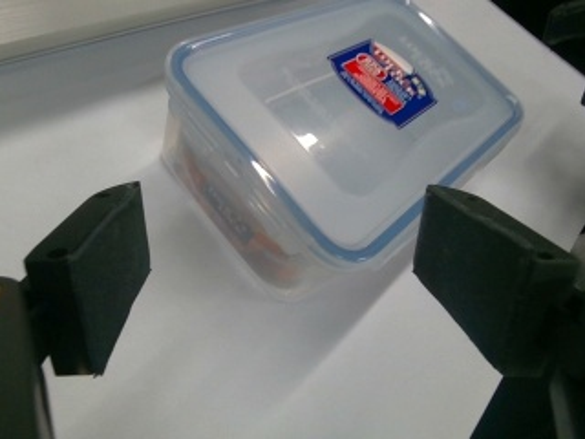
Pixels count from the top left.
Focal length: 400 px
Depth to point (147, 141), please. Point (147, 141) lies at roughly 217 millimeters from the camera.
Of point (545, 337) and point (68, 94), which sits deeper in the scene? Comparing point (545, 337) with point (68, 94), the object at greater depth is point (68, 94).
Give me the depth of point (320, 255). The photo places point (320, 255) at a depth of 143 millimeters.
what depth is point (223, 286) at From the lens, point (223, 286) is about 193 millimeters away.
Find the depth of point (571, 370). Point (571, 370) is at a depth of 77 millimeters.
Camera distance of point (346, 176)? From the lens, point (346, 176) is about 164 millimeters away.
Tell me the distance between point (68, 94) and point (147, 141). In the real scene, point (68, 94) and point (147, 141) are separated by 51 millimeters, point to point.
